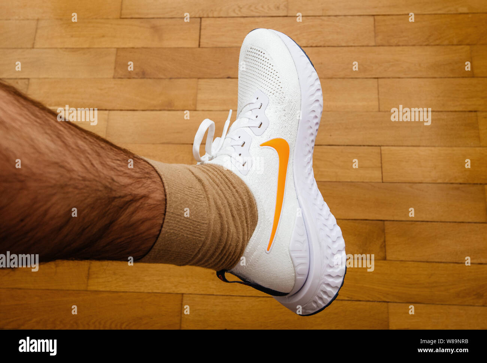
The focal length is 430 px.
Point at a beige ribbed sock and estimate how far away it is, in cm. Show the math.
Position in the image: (203, 216)
Opposite edges: (201, 266), (204, 164)
Size in the image = √((204 - 201)² + (266 - 164)²) = 102 px
Physical size ≈ 8.5 cm
Depth = focal length · physical size / size in the image = 430 · 8.5 / 102 = 35.8 cm
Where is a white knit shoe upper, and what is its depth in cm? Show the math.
Position in the image: (262, 161)
Opposite edges: (262, 29), (268, 288)
Size in the image = √((268 - 262)² + (288 - 29)²) = 259 px
Physical size ≈ 28.1 cm
Depth = focal length · physical size / size in the image = 430 · 28.1 / 259 = 46.7 cm
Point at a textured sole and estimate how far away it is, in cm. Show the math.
Position in the image: (311, 205)
Opposite edges: (290, 38), (319, 311)
Size in the image = √((319 - 290)² + (311 - 38)²) = 275 px
Physical size ≈ 28.9 cm
Depth = focal length · physical size / size in the image = 430 · 28.9 / 275 = 45.2 cm
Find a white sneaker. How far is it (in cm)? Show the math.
Position in the image: (280, 175)
Opposite edges: (259, 29), (300, 313)
Size in the image = √((300 - 259)² + (313 - 29)²) = 287 px
Physical size ≈ 30.5 cm
Depth = focal length · physical size / size in the image = 430 · 30.5 / 287 = 45.7 cm
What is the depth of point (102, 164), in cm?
31.0
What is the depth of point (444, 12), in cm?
60.5
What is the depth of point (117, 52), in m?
0.633
